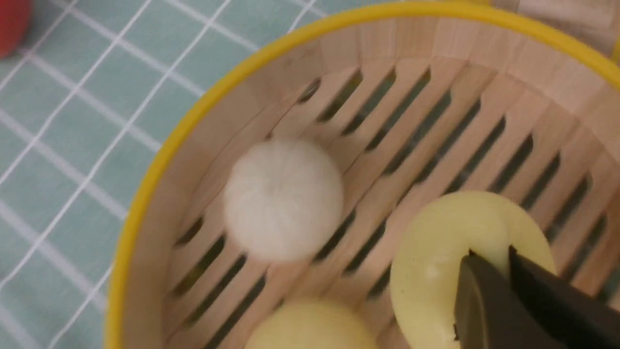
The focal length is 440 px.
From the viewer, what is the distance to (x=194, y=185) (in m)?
0.245

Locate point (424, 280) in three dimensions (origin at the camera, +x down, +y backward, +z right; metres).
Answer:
(0.029, -0.128, 0.030)

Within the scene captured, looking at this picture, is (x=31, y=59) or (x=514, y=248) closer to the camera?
(x=514, y=248)

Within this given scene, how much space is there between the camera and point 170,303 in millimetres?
231

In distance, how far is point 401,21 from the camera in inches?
9.07

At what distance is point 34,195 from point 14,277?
56 millimetres

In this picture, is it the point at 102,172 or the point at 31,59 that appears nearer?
the point at 102,172

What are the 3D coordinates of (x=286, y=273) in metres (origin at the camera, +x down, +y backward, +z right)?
(0.046, -0.222, -0.017)

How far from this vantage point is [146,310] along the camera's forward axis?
224 millimetres

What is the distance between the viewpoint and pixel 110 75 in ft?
1.068

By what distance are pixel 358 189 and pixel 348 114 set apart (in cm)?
4.2

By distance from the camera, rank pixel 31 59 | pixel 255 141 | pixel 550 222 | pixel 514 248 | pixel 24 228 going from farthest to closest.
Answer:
pixel 31 59 > pixel 24 228 > pixel 255 141 > pixel 550 222 > pixel 514 248

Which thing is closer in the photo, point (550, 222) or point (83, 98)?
point (550, 222)

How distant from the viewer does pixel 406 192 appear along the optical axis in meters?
0.225

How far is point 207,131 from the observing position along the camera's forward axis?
0.232 meters

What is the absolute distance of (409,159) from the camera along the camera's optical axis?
0.228m

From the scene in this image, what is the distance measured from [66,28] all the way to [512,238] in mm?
375

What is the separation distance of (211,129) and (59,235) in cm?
13.7

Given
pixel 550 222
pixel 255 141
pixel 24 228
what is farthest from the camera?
pixel 24 228

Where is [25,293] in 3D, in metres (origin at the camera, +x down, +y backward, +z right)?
(0.069, -0.274, -0.183)

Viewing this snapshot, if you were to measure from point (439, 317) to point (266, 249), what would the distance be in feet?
0.359

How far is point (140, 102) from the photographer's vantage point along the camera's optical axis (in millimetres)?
309

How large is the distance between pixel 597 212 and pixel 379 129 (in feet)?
0.370
